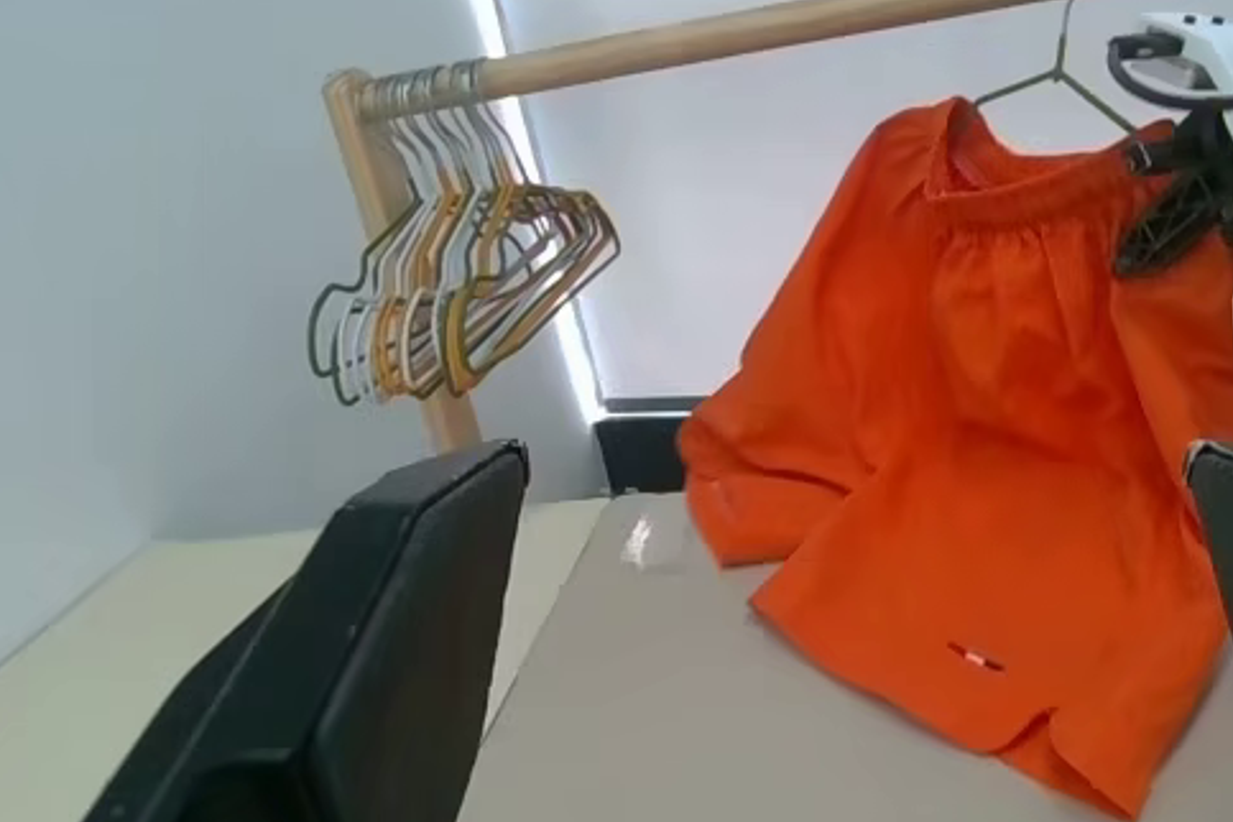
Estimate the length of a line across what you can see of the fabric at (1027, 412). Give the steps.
Actual size ≈ 30.9 cm
Endpoints: (870, 692), (1158, 183)
Size in the image = sqrt((1158 - 870)^2 + (692 - 183)^2) = 585 px
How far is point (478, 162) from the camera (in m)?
0.774
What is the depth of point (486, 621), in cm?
9.0
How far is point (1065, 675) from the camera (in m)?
0.494
